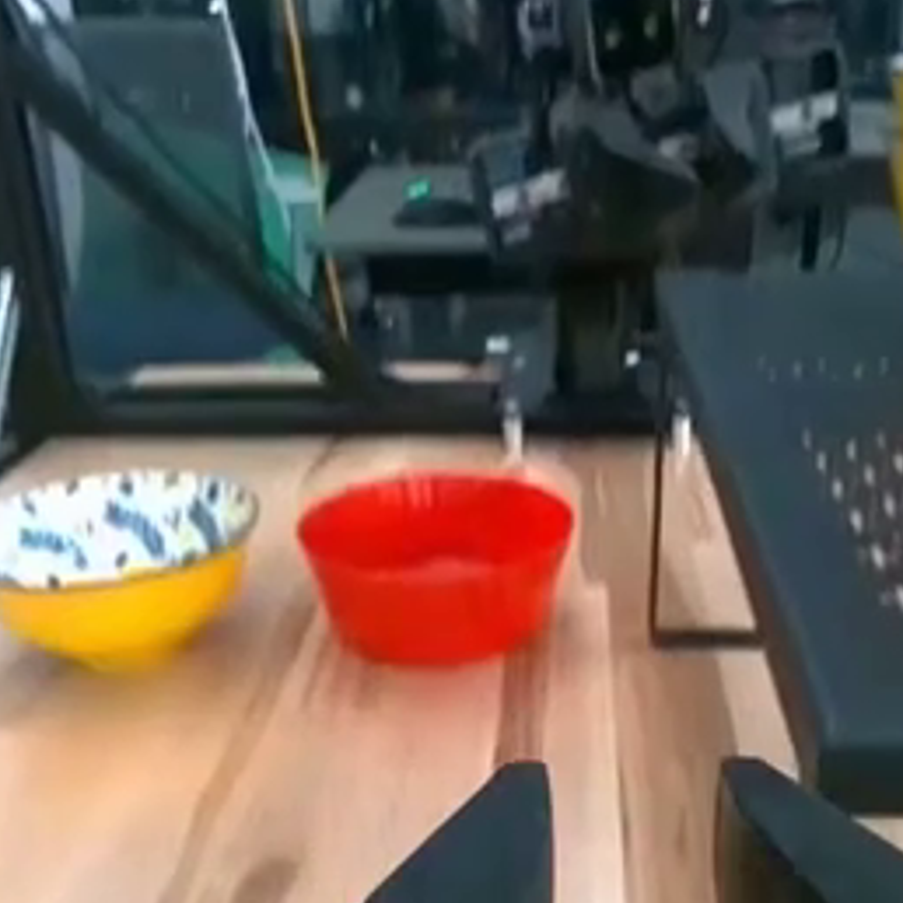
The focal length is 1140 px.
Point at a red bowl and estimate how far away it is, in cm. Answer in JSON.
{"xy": [432, 544], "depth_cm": 54.6}
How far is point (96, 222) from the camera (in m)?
0.754
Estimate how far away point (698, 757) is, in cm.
41.2
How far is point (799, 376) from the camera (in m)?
0.289
